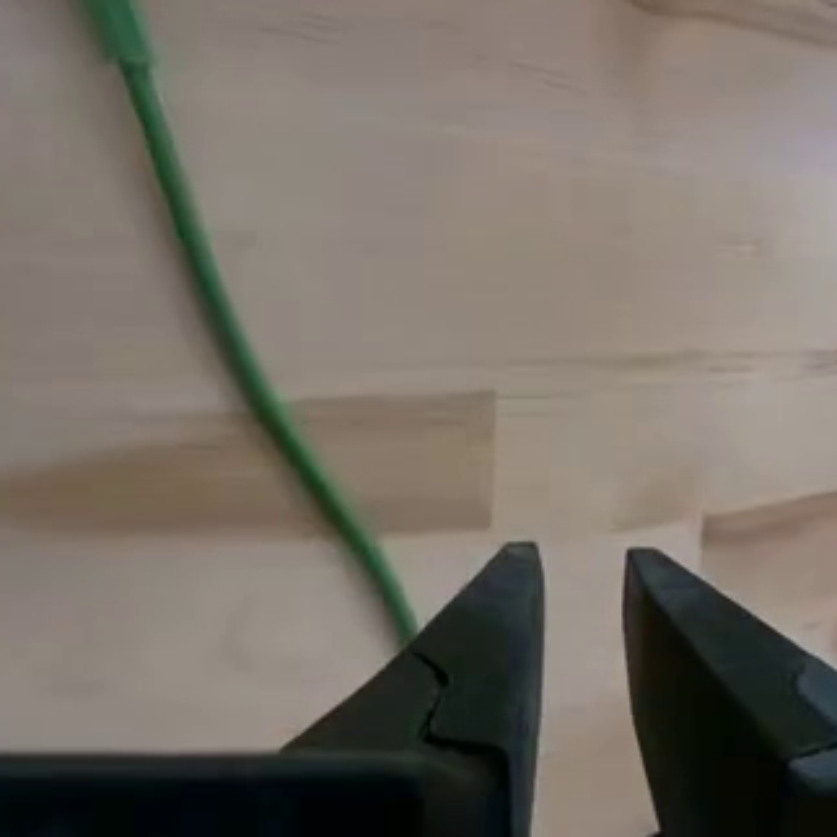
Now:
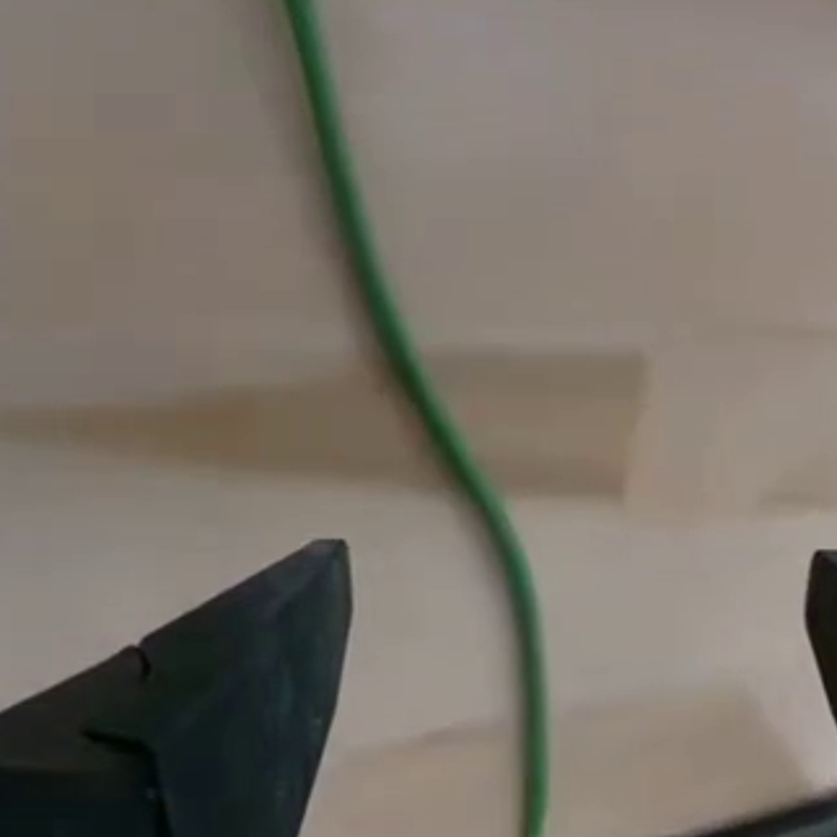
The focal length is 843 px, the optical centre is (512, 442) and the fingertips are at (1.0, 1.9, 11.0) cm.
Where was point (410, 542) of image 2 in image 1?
[294, 590]
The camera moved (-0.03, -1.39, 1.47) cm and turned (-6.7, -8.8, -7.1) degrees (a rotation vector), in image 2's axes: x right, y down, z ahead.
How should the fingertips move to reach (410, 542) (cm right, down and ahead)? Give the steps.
Same point in image 1: (294, 590)
Lens distortion: small
Corrected for the turn = (294, 590) rotated by (6.7, 8.8, 7.1) degrees = (420, 468)
Shift in y = 468 − 542 = -74 px
Pixels from centre = 468 − 442 = 26 px
Depth = (focal length × move down − pixels from centre × move ahead) ÷ shift = (843 × (-1.39) − 26 × 1.47) ÷ (-74) = (-1171.77 − 38.22) ÷ (-74) = -1209.99 ÷ (-74) = 16.4 cm
Right of the camera = (x − centre x) × depth ÷ focal length = (410 − 512) × 16.4 ÷ 843 = -2.0 cm
Down from the camera = (y − centre y) × depth ÷ focal length = (542 − 442) × 16.4 ÷ 843 = 1.9 cm
From the fingertips = (right, down, depth) − fingertips = (-2.0, 1.9, 16.4) − (1.0, 1.9, 11.0) = (-3.0, 0.0, 5.4) cm
Is that point where the fingertips would close? no
